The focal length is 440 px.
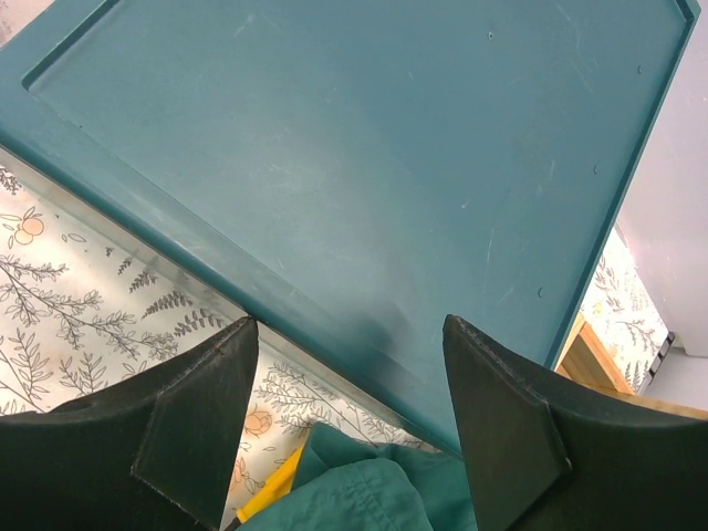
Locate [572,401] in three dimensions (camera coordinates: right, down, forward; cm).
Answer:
(3.9, 2.4, 7.8)

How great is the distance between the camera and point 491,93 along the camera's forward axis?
19.6 cm

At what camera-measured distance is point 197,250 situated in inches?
5.18

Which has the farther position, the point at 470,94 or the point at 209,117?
the point at 470,94

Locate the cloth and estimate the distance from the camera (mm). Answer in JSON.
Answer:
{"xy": [365, 487], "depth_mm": 255}

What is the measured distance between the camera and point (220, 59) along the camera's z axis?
140mm

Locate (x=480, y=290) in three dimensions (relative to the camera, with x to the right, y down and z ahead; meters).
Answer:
(0.054, 0.009, 0.186)

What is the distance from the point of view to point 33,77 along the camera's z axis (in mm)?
119

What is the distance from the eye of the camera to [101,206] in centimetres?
12.4

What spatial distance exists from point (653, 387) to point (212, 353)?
62.7cm

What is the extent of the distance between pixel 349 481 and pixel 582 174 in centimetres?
21.6

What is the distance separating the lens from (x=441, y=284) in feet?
0.579

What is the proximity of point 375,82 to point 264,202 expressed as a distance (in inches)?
2.61

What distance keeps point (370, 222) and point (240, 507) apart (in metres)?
0.238

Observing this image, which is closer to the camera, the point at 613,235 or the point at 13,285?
the point at 13,285

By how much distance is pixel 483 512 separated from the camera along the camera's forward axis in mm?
104

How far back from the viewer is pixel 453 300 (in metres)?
0.179

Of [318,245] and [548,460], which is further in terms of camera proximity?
[318,245]
